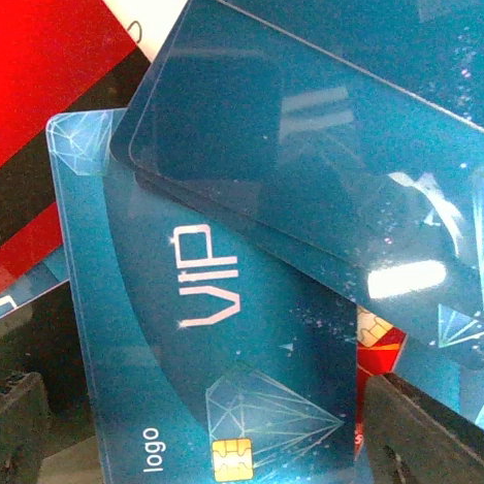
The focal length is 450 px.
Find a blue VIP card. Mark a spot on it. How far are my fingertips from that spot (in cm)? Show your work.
Where the fingertips would meet: pixel (206, 396), depth ~ 9.5 cm
Blue VIP card: pixel (219, 340), depth ~ 8.9 cm
Ahead = object depth - fingertip depth = 8.9 - 9.5 = -0.6 cm
Right of the fingertips ~ 0.2 cm
Down from the fingertips ~ -1.4 cm
Distance = sqrt(ahead**2 + right**2 + down**2) = sqrt((-0.6)**2 + 0.2**2 + (-1.4)**2) = 1.5 cm
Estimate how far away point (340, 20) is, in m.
0.071
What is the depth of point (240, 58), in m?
0.073
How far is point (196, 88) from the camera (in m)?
0.075
